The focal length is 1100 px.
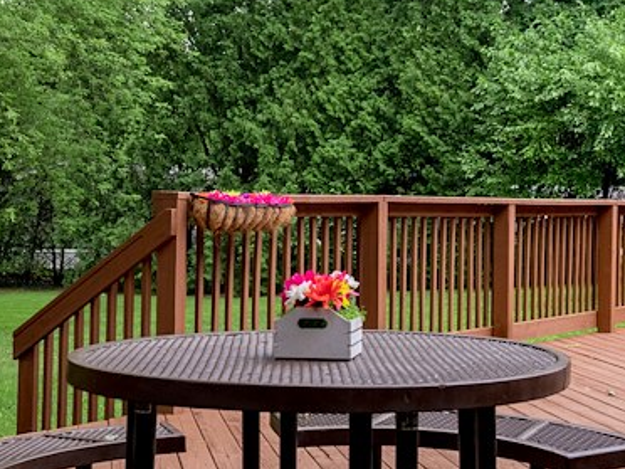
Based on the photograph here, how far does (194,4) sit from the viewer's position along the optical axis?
18.9 m

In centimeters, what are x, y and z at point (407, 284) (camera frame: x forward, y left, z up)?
(644, -57, -30)

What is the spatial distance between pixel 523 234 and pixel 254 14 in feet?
39.5

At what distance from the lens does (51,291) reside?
57.0ft

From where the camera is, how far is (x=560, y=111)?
15423 mm

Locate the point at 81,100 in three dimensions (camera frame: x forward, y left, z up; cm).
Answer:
(1451, 297, 173)

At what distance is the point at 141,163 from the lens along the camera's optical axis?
1843 centimetres

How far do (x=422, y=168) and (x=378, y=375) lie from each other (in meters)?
16.4

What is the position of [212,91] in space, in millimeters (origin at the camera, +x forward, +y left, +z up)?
(18513, 1636, 2360)

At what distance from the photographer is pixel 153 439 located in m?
2.10

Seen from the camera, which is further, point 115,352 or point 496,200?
point 496,200

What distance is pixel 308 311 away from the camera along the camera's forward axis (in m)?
2.25

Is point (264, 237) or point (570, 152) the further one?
point (570, 152)

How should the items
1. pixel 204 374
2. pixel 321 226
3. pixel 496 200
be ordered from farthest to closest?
pixel 496 200 > pixel 321 226 > pixel 204 374

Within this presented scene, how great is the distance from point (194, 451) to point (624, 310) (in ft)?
17.9

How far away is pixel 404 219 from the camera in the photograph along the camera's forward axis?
6.45 metres

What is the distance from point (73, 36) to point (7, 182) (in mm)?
5090

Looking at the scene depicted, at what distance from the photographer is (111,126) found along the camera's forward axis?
16.7 meters

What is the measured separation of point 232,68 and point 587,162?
6.14 metres

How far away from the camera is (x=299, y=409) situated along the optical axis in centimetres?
188

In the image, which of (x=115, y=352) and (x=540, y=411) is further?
(x=540, y=411)

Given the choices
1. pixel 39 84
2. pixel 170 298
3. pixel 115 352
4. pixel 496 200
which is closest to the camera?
pixel 115 352

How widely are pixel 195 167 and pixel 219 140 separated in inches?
24.8
